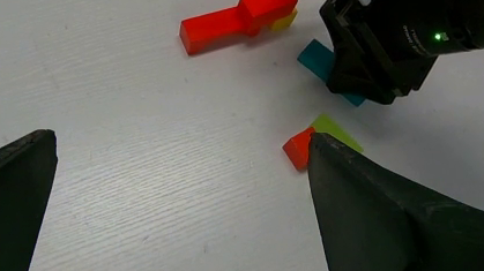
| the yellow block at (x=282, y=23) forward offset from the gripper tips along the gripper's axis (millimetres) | 259 |
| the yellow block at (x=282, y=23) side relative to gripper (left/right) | right |
